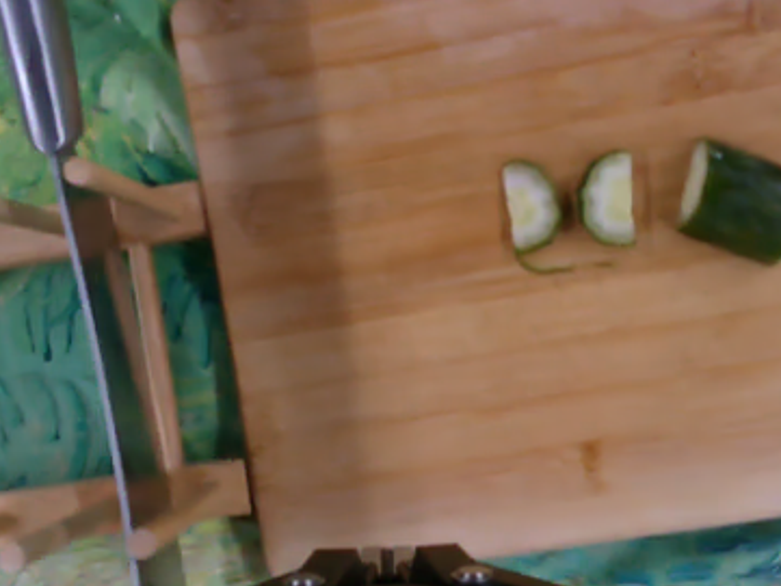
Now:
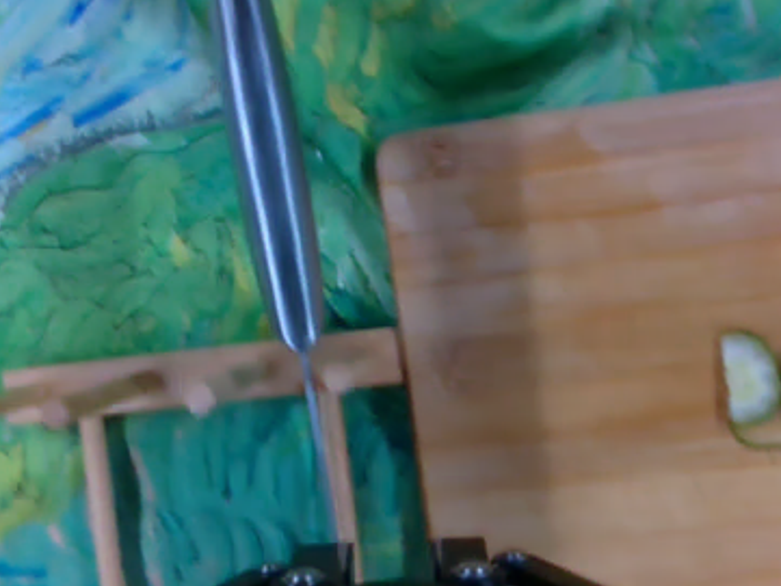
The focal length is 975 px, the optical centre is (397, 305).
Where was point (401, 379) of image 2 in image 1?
[204, 229]
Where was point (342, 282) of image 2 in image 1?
[153, 145]
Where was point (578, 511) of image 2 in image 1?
[377, 345]
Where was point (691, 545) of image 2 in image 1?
[485, 373]
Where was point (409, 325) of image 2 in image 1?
[208, 174]
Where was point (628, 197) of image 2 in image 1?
[408, 39]
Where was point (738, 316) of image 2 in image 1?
[518, 147]
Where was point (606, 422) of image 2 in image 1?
[399, 257]
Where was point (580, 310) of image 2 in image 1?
[369, 150]
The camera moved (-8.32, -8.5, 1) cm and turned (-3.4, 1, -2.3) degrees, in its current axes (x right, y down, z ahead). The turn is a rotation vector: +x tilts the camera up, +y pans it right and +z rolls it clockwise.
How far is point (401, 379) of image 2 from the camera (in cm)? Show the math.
In image 1: (204, 229)
Lens distortion: small
Corrected for the turn = (204, 229) rotated by (3.4, -1, 2.3) degrees = (189, 162)
Parallax in y = 162 - 379 = -217 px
Pixels from centre = 162 - 305 = -143 px
Depth = (focal length * move down - pixels from centre * move ahead) / parallax = (975 * (-8.5) - (-143) * 1) / (-217) = (-8287.5 - (-143)) / (-217) = -8144.5 / (-217) = 37.5 cm
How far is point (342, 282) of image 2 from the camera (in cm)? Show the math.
In image 1: (153, 145)
Lens distortion: small
Corrected for the turn = (153, 145) rotated by (3.4, -1, 2.3) degrees = (140, 74)
Parallax in y = 74 - 282 = -208 px
Pixels from centre = 74 - 305 = -231 px
Depth = (focal length * move down - pixels from centre * move ahead) / parallax = (975 * (-8.5) - (-231) * 1) / (-208) = (-8287.5 - (-231)) / (-208) = -8056.5 / (-208) = 38.7 cm
